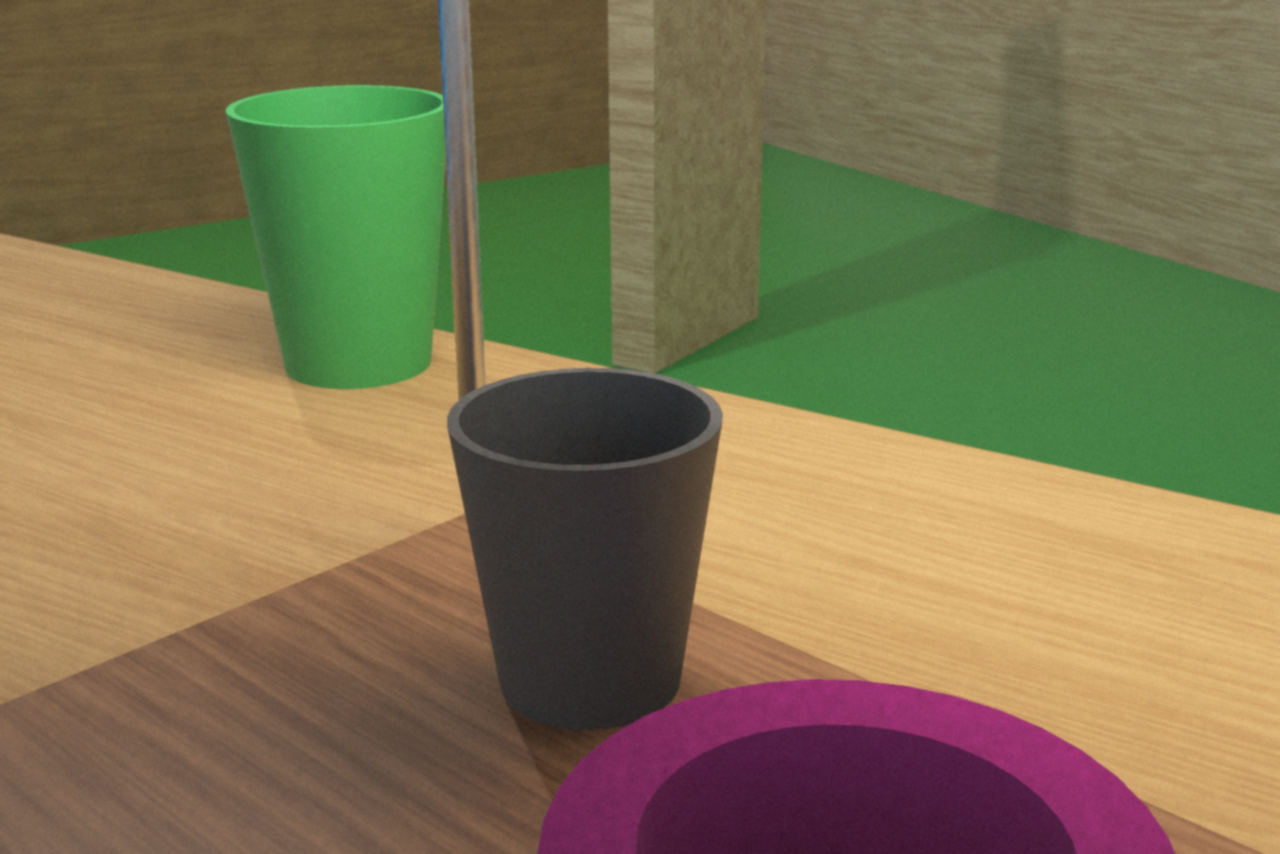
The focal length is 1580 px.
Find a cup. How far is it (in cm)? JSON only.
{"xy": [346, 226], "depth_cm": 62.2}
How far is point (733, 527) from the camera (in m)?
0.533
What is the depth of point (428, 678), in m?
0.418
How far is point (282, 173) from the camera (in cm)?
61.4
